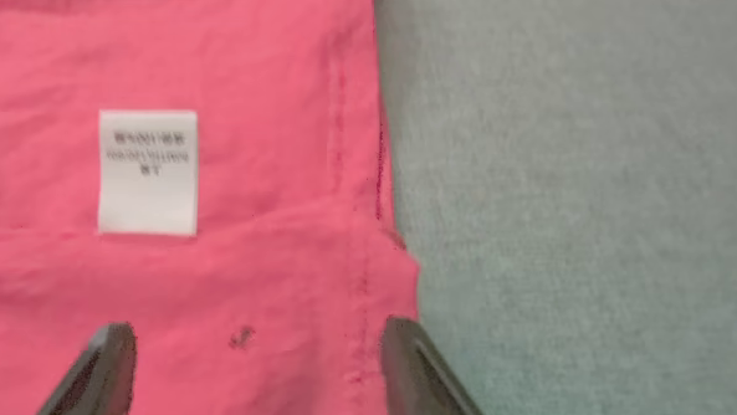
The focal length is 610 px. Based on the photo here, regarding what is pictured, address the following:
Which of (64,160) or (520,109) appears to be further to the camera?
(520,109)

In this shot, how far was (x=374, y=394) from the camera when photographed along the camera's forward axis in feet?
0.45

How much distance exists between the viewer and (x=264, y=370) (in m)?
0.14

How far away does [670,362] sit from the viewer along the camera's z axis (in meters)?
0.17

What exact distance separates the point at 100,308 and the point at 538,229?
0.417ft

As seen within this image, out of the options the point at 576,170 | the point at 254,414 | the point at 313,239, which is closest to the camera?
the point at 254,414

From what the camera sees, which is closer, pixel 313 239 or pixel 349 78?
pixel 313 239

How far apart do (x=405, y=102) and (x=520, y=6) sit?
0.263 feet

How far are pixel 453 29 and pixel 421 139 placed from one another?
0.07 metres

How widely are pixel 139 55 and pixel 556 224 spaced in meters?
0.16

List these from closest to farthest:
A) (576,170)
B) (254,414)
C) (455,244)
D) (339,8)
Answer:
1. (254,414)
2. (455,244)
3. (576,170)
4. (339,8)

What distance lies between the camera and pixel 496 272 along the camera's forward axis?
7.13 inches

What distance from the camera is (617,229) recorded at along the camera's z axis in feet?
0.64

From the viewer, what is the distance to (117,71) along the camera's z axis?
0.749 ft

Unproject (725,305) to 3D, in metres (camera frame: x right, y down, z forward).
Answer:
(0.093, 0.027, 0.178)

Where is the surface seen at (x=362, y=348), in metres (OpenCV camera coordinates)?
(-0.001, 0.033, 0.143)

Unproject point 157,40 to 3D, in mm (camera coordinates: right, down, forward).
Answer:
(-84, -67, 244)

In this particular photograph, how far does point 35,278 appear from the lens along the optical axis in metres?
0.15

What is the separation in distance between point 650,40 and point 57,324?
234mm

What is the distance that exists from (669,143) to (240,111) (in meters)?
0.14

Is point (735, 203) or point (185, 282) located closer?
point (185, 282)

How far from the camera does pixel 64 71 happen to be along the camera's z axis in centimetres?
22.5

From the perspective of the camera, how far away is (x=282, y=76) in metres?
0.23
